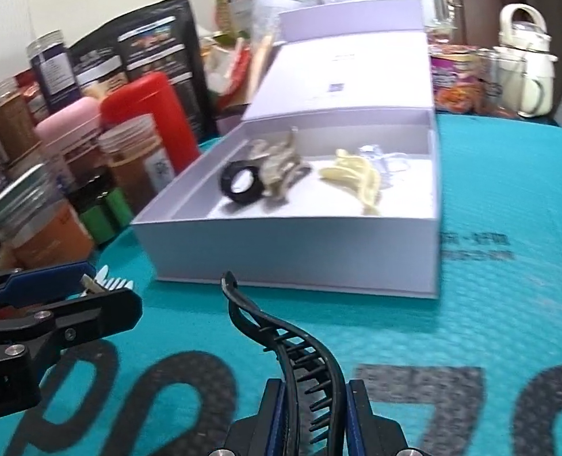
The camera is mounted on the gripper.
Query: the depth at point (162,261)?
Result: about 27.5 centimeters
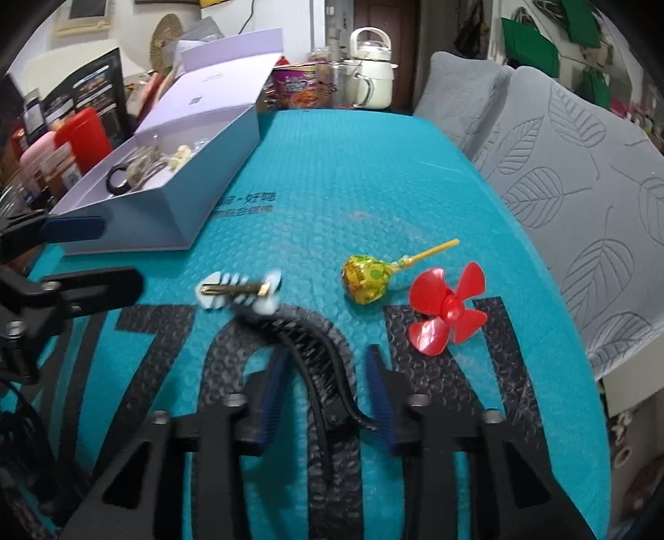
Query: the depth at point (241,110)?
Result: about 27.4 centimeters
